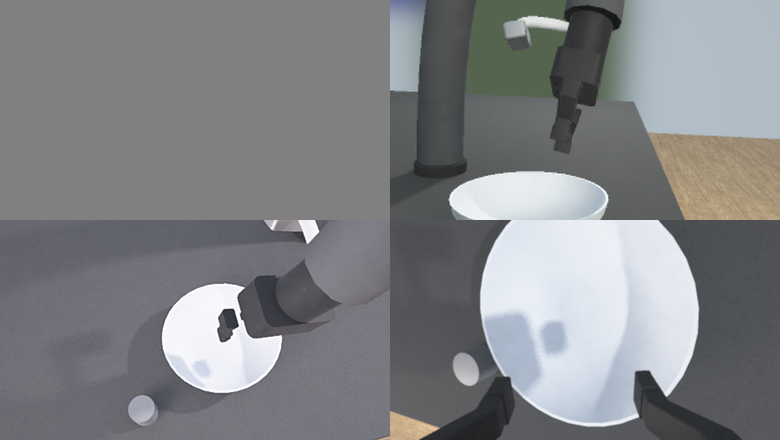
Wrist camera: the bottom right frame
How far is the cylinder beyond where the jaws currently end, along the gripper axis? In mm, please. 127 mm
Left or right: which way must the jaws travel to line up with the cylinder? left
